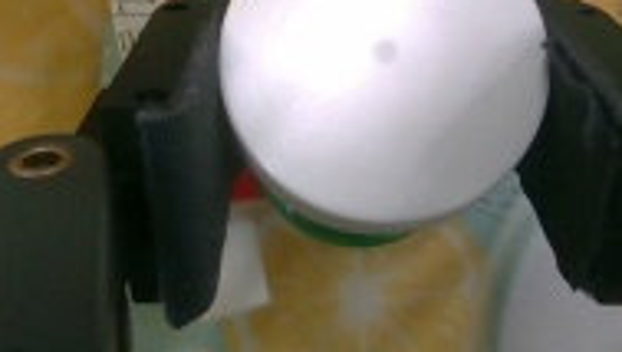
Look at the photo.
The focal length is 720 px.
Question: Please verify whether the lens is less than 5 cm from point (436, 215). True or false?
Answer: False.

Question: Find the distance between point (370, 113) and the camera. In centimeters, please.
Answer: ~7.6 cm.

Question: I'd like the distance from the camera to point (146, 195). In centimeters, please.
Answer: ~7.6 cm.

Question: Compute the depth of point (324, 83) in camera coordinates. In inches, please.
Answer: ~3.0 in.

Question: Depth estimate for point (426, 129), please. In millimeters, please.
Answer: ~76 mm.

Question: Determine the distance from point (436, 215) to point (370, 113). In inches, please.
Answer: ~0.5 in.

